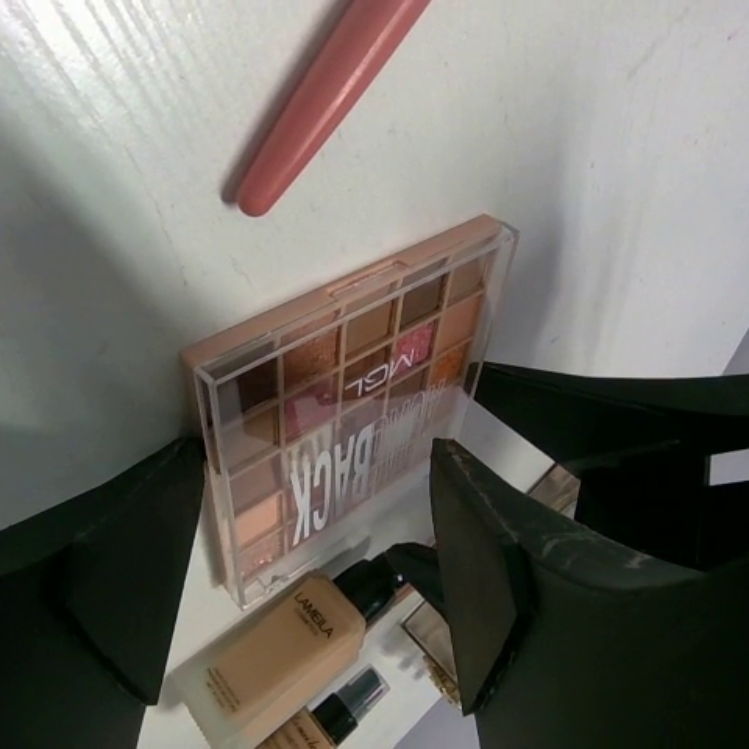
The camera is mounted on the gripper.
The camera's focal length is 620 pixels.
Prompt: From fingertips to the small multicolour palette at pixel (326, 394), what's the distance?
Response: ~1.8 cm

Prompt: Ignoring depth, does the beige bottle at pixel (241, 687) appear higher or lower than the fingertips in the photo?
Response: lower

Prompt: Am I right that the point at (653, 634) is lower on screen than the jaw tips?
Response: yes

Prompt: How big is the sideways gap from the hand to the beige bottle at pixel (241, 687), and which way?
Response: 2.7 cm left

